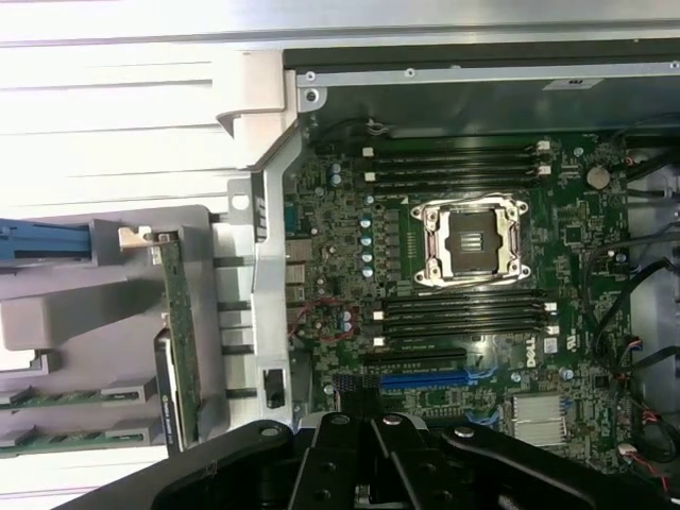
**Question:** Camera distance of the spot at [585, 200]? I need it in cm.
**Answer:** 37 cm.

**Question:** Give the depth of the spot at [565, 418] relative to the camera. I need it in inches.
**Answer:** 15 in.

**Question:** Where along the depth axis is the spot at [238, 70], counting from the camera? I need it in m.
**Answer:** 0.20 m.

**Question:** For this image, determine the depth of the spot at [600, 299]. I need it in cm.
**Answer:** 37 cm.

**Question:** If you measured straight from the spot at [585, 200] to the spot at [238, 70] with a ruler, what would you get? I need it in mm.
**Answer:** 314 mm.

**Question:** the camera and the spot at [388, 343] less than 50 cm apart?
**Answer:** Yes.

